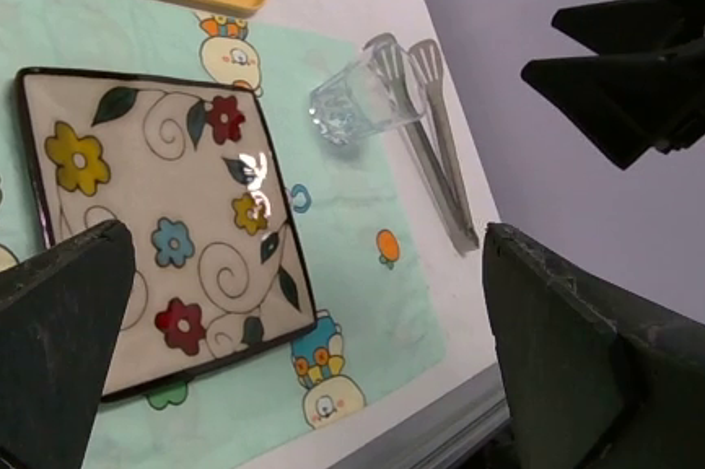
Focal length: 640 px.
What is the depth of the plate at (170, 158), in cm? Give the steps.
Actual size ≈ 21.1 cm
Edge pixels: (128, 75), (207, 370)
Size in pixels = √((207 - 128)² + (370 - 75)²) = 305 px
Distance = focal length × actual size / size in pixels = 640 × 21.1 / 305 = 44.3 cm
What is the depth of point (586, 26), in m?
0.426
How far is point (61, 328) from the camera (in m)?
0.110
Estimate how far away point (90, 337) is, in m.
0.123
